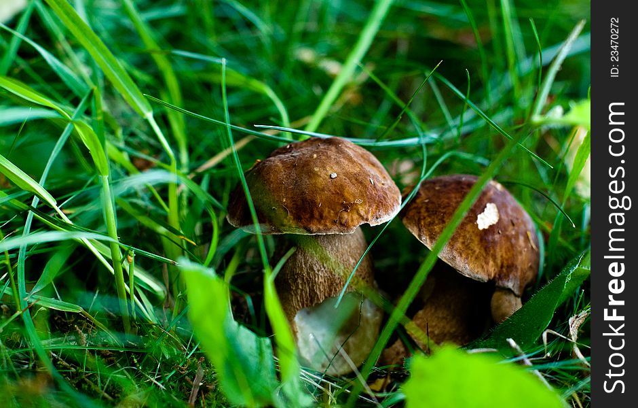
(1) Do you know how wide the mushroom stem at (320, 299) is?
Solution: 4.9 centimeters
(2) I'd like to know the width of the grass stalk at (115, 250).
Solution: 0.4 centimeters
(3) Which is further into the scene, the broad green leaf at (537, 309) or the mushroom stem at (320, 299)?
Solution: The mushroom stem
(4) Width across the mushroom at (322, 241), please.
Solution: 8.1 centimeters
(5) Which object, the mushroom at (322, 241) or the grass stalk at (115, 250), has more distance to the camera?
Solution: The mushroom
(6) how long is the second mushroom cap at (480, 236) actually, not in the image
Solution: 7.3 centimeters
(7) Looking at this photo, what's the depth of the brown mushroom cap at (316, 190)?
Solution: 28.4 centimeters
